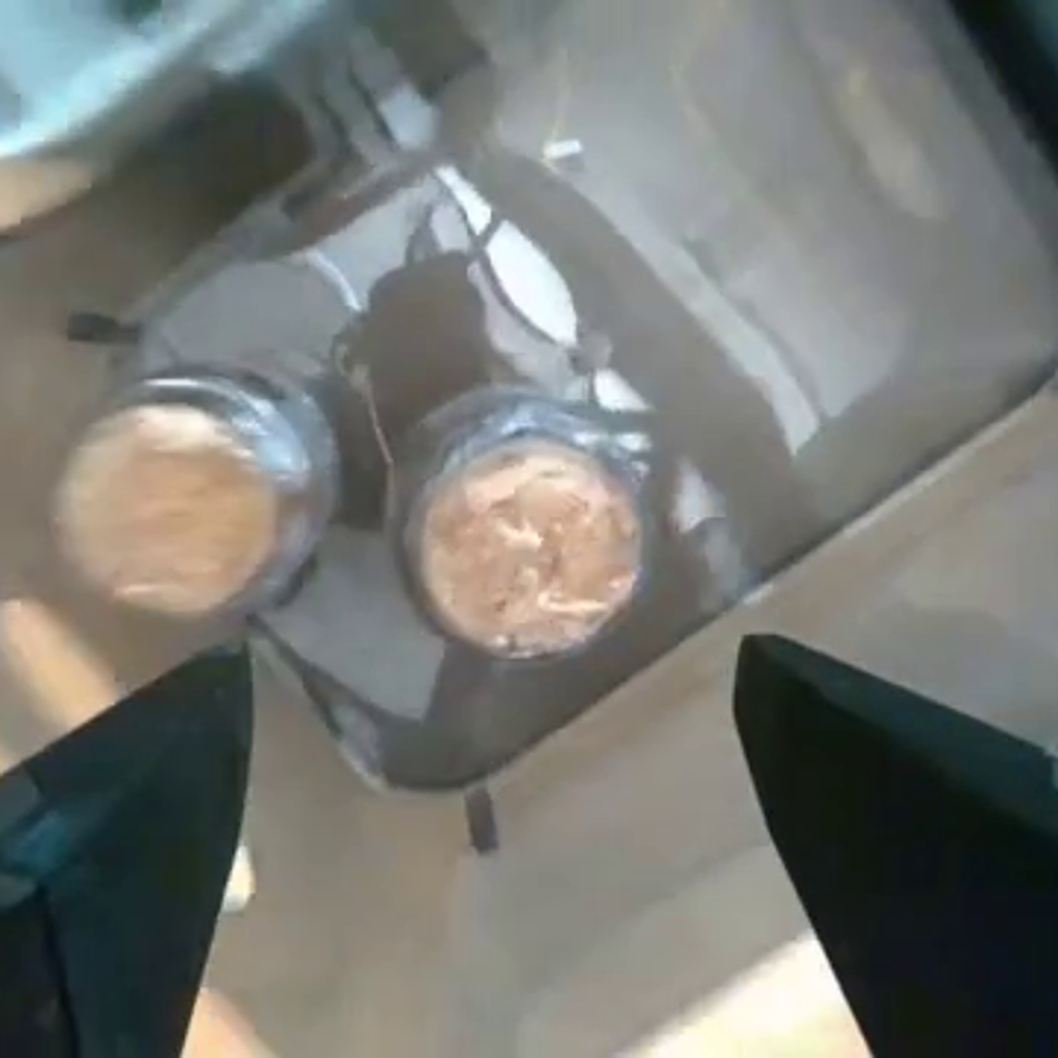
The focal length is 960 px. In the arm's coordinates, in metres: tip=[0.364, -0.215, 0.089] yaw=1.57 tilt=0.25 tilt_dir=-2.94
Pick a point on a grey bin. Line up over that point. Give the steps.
Grey bin: pixel (900, 239)
Spot straight below the gripper: (481, 636)
Gap right in the picture ≈ 0.083 m
Gap up in the picture ≈ 0.066 m
Picture right, in the arm's axes = (cos(yaw), sin(yaw)) = (cos(1.57), sin(1.57)) = (0.001, 1.000)
Picture up, in the arm's axes = (-sin(yaw), cos(yaw)) = (-1.000, 0.001)
Move = gap right × picture right + gap up × picture up = 0.083 × (0.001, 1.000) + 0.066 × (-1.000, 0.001) = (-0.066, 0.083) m
New position = tip + move = (0.364, -0.215) + (-0.066, 0.083) = (0.298, -0.132) m
Length of the move = √((-0.066)² + 0.083²) = 0.106 m
Lined up already (within 0.02 m)? 0.106 ≥ 0.02, so no
